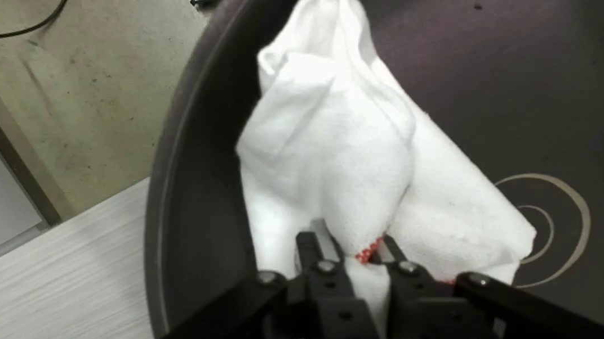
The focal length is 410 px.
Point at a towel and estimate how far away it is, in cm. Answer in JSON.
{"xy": [350, 159], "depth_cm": 13.8}
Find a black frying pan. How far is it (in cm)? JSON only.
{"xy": [508, 66], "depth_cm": 17.7}
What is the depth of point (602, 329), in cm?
10.1
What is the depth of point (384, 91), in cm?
14.2
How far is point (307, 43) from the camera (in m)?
0.15
